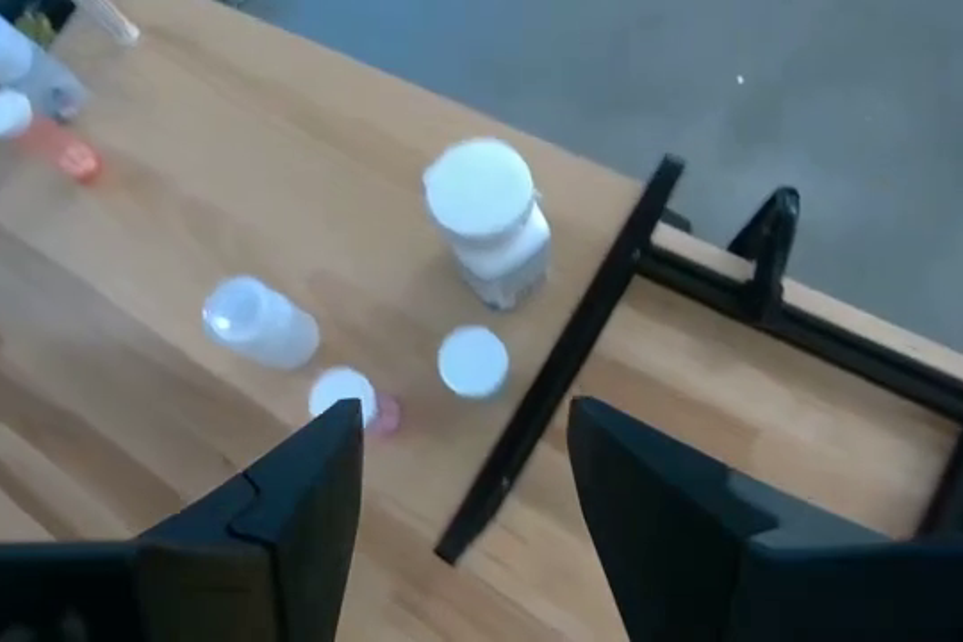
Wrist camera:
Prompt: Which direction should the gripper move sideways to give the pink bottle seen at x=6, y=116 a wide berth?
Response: Right.

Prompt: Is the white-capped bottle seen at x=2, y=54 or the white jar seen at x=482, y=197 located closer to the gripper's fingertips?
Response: The white jar.

